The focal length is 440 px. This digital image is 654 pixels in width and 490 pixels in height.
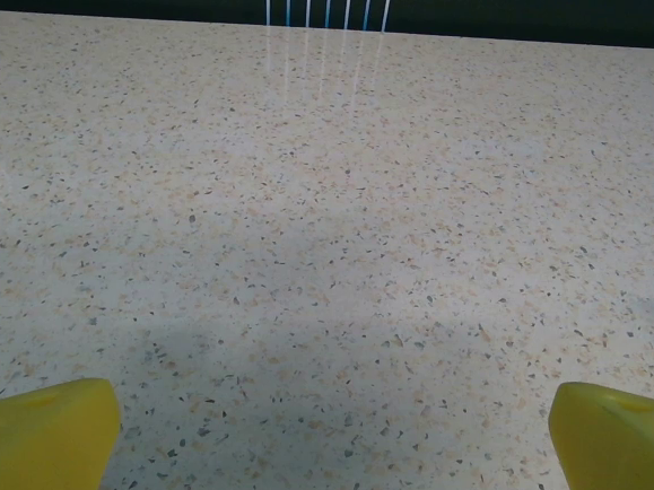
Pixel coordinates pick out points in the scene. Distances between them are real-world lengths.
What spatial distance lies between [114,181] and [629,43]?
0.522 metres

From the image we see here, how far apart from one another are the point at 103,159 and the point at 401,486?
230mm

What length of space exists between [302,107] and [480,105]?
0.450ft

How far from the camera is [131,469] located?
150 mm

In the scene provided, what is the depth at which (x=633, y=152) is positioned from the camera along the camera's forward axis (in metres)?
0.309

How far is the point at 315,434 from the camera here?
163mm

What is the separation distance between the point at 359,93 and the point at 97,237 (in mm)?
210

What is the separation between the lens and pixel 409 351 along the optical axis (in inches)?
7.45

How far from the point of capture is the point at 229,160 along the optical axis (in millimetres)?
264

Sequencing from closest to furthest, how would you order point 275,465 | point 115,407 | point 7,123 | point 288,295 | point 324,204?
point 115,407 → point 275,465 → point 288,295 → point 324,204 → point 7,123

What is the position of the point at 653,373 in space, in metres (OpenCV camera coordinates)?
(0.144, 0.057, 0.193)

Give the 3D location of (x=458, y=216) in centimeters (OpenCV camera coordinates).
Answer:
(7.4, -1.6, 24.9)

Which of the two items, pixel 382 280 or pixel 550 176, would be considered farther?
pixel 550 176

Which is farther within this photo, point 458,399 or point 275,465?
point 458,399

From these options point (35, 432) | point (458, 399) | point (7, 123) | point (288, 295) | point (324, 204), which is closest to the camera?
point (35, 432)

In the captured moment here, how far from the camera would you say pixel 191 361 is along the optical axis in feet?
0.584

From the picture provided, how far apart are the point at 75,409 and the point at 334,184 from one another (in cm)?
19.6

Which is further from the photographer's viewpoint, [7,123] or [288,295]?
[7,123]

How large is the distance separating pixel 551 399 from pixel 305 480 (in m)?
0.106

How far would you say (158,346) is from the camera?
18.1 centimetres

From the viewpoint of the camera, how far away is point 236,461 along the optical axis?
15.5cm

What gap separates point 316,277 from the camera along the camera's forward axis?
0.212 meters

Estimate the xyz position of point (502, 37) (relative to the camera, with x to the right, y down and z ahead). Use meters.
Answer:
(0.179, -0.212, 0.446)
